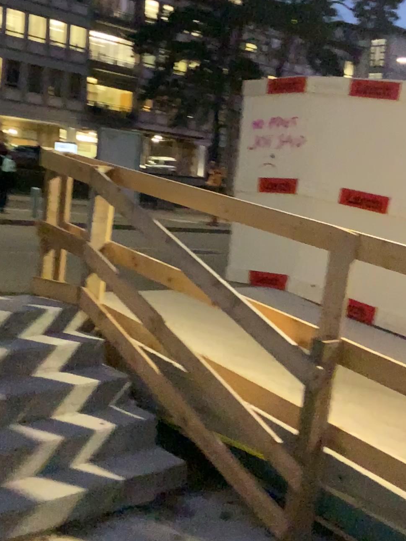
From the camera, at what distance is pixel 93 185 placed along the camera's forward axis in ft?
14.1

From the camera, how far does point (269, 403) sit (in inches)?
143

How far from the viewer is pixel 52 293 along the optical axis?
465 centimetres

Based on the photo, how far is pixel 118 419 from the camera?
3911 millimetres

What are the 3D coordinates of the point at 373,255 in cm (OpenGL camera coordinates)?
(79, 7, -310)

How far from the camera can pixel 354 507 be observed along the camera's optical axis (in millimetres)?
3226

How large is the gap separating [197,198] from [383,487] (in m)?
1.76

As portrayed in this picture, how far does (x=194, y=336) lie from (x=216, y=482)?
81cm

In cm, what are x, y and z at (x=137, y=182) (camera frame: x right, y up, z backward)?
(-42, 56, -420)

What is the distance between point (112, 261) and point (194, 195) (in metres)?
0.82

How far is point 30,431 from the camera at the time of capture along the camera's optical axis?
3532 mm

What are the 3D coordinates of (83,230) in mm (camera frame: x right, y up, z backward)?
(-823, 280, -4586)

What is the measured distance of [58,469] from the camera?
3.44 metres

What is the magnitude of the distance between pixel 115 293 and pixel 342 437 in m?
1.70

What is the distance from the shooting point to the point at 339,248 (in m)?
3.16

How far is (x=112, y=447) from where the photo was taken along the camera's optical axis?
12.4 ft
